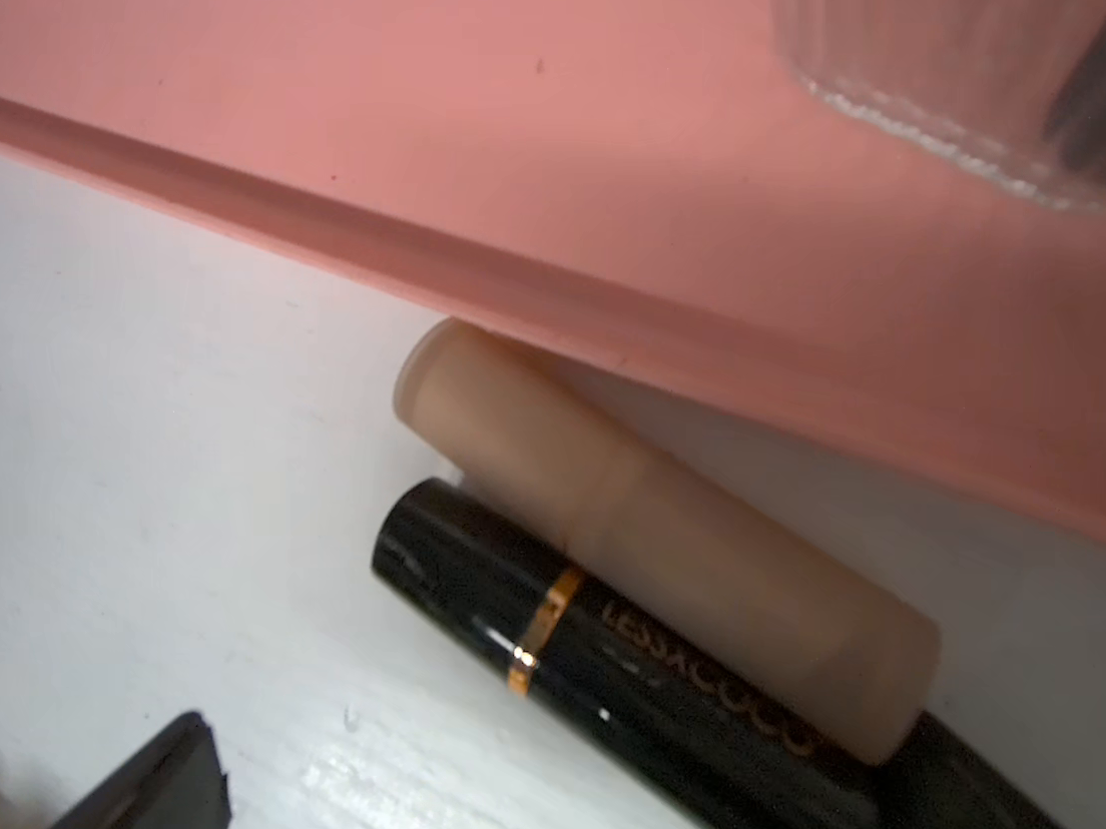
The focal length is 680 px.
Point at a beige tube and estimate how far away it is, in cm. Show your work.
Position in the image: (758, 599)
Opposite edges: (411, 355), (922, 708)
Apparent size = sqrt((922 - 411)**2 + (708 - 355)**2) = 621 px
Physical size ~ 8.7 cm
Depth = focal length * physical size / apparent size = 680 * 8.7 / 621 = 9.5 cm
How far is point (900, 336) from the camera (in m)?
0.099
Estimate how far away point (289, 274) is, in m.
0.141
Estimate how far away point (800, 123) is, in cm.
10.6
